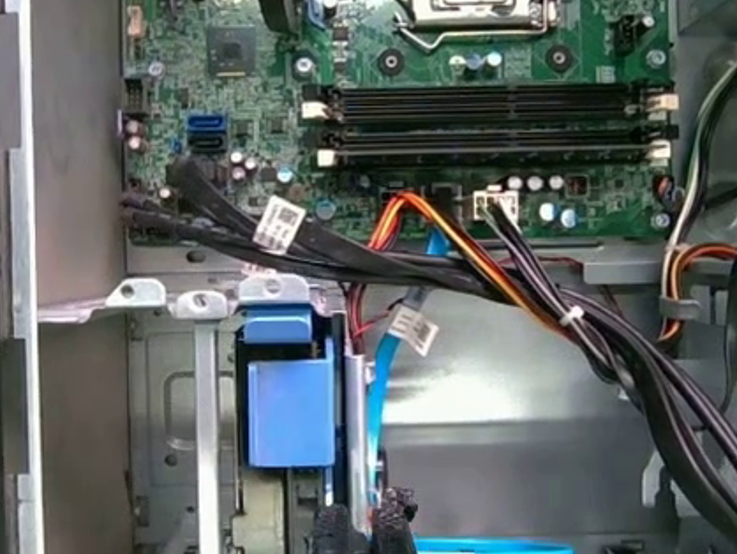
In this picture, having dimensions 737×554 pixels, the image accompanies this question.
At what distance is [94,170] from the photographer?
26.7cm

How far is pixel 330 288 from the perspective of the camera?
25.9cm

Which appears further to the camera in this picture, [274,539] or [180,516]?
[180,516]

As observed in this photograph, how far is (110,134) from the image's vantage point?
288 mm

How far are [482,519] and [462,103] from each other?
0.630ft

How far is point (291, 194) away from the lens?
0.306 m

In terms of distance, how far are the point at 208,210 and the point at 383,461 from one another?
14.0 cm

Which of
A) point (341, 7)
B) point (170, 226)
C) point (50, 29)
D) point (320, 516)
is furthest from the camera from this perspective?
point (341, 7)

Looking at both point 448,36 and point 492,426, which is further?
point 492,426

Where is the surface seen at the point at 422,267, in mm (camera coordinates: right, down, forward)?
(19, -4, 257)

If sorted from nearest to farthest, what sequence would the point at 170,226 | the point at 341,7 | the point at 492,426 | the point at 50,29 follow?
the point at 50,29 → the point at 170,226 → the point at 341,7 → the point at 492,426

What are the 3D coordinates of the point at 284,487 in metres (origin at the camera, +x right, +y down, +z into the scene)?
(-0.021, 0.054, 0.178)

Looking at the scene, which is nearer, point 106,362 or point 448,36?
point 106,362

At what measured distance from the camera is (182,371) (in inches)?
12.68

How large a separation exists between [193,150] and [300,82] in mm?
57

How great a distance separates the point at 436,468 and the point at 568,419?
6.6cm

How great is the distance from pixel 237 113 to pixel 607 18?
6.72 inches

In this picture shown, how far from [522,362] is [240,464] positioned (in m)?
0.190

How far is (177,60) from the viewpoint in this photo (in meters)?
0.304

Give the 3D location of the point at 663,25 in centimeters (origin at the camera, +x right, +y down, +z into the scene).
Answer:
(13.2, -11.2, 31.7)

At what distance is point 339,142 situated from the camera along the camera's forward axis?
0.296 metres

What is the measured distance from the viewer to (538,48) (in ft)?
1.028

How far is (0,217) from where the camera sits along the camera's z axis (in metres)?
0.154
